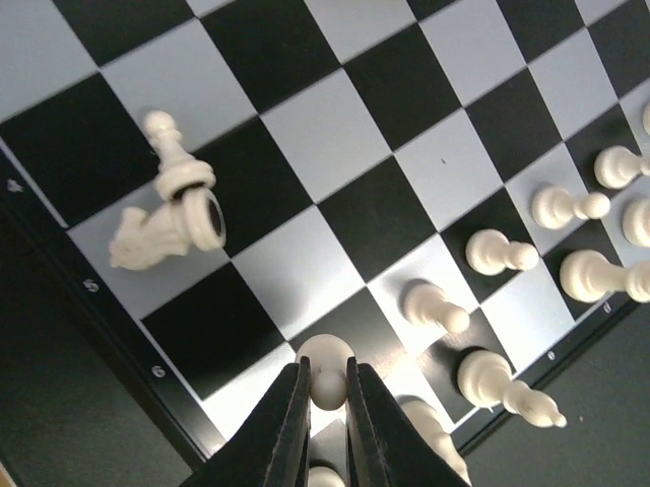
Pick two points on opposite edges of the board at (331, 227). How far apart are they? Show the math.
Real size ≈ 20.6 cm
Edges: (28, 227), (620, 227)
Size in pixels = 620 - 28 = 592 px
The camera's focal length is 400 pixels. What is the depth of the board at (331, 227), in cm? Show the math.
Distance from the camera = focal length * real size / size in pixels = 400 * 20.6 / 592 = 13.9 cm
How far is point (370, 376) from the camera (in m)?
0.080
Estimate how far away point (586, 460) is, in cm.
18.0
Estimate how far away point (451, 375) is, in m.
0.142
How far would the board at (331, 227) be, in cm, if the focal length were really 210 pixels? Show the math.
Distance from the camera = focal length * real size / size in pixels = 210 * 20.6 / 592 = 7.3 cm
